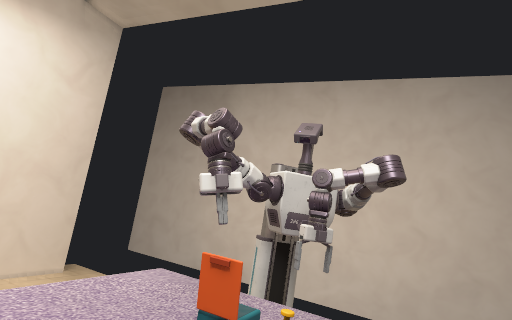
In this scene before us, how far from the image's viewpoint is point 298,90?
15.494 ft

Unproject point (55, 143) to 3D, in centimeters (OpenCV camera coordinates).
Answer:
(-213.0, -17.5, 335.9)

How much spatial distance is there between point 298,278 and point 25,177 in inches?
130.55

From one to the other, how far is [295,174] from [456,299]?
10.633 ft

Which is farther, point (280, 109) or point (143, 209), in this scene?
point (143, 209)

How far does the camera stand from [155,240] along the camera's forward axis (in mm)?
5272

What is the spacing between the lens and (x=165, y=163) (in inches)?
217.65

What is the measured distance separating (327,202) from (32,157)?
3251 millimetres

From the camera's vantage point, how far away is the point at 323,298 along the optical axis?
3967 millimetres

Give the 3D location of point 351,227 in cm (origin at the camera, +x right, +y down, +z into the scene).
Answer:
(120.8, 85.4, 400.2)

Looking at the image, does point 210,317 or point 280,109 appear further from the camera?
point 280,109

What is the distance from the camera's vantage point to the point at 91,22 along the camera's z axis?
3.616m

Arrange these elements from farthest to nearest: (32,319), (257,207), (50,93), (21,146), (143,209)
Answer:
(143,209), (257,207), (50,93), (21,146), (32,319)

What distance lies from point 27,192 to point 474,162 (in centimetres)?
478.4

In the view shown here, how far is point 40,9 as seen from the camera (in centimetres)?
312.8

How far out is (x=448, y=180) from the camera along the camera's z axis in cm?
365.8

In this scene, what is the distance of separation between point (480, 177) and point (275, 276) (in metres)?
3.231

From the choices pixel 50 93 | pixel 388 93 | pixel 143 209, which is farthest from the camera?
pixel 143 209

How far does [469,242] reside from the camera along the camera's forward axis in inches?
135.90

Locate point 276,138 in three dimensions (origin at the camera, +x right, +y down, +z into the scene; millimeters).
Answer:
(305, -320, 4712)

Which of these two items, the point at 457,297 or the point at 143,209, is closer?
the point at 457,297

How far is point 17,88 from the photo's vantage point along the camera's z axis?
3003mm

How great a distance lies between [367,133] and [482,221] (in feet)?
5.238
